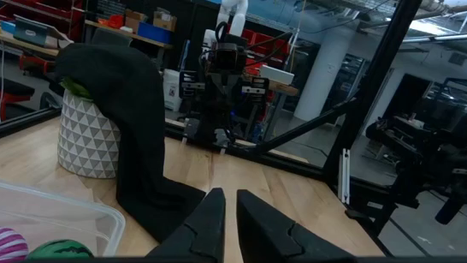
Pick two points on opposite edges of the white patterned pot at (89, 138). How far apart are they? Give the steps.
Actual size: about 12.3 cm
Edges: (86, 176), (93, 102)
Apparent size = sqrt((93 - 86)^2 + (176 - 102)^2) = 74 px
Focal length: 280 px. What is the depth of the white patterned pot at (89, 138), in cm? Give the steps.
Distance from the camera = focal length * actual size / apparent size = 280 * 12.3 / 74 = 46.5 cm
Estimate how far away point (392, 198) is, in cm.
80.8
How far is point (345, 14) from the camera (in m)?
4.750
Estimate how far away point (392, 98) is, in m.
4.743
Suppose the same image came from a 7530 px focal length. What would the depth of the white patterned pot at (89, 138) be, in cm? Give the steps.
Distance from the camera = focal length * actual size / apparent size = 7530 * 12.3 / 74 = 1251.6 cm
